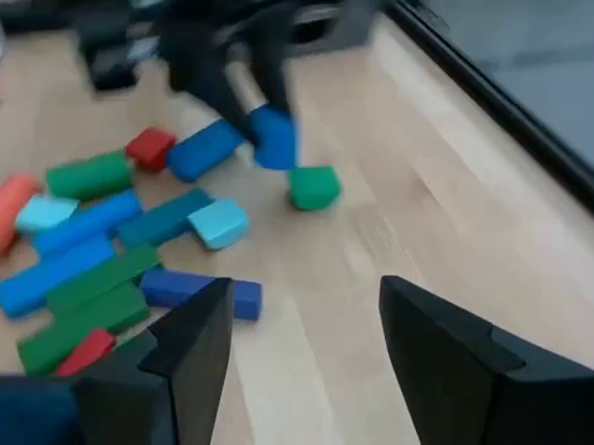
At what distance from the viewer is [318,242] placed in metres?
0.30

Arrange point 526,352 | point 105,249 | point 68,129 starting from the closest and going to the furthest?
point 526,352 → point 105,249 → point 68,129

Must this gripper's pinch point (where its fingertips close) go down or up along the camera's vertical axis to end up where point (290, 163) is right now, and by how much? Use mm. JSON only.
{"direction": "up", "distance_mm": 56}

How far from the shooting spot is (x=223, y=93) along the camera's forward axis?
0.23m

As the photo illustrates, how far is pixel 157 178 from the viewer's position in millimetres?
332

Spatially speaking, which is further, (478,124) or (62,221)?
(478,124)

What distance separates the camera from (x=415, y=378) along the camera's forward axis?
3.40 inches

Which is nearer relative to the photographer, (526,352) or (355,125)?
(526,352)

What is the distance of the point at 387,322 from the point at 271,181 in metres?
0.25

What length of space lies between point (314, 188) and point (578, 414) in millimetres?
265

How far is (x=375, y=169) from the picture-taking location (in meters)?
0.36

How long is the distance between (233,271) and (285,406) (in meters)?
0.10

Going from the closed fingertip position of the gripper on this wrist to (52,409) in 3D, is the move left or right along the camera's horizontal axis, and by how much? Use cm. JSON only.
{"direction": "left", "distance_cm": 2.4}

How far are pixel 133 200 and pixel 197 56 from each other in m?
0.12

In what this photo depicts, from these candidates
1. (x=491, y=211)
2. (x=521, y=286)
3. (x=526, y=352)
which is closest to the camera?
(x=526, y=352)

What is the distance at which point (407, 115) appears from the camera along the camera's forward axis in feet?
1.35

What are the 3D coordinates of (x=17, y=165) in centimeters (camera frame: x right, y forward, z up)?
(-24.3, 33.0, 5.0)

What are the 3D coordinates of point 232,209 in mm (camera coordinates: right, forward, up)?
(-48, 293, 10)

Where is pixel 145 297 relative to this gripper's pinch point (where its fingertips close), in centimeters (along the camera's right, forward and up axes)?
(-9.8, 13.7, -2.8)

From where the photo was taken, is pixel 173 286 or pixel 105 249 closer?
pixel 173 286

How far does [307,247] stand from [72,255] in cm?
16.3

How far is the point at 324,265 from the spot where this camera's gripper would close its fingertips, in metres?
0.18

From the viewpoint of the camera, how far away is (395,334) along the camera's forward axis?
0.312 feet

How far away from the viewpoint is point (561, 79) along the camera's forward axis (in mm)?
1841

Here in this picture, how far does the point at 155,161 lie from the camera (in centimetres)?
32.4

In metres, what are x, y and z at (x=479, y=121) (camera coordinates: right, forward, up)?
(0.180, 0.412, 0.100)

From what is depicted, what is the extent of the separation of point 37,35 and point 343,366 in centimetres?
53.2
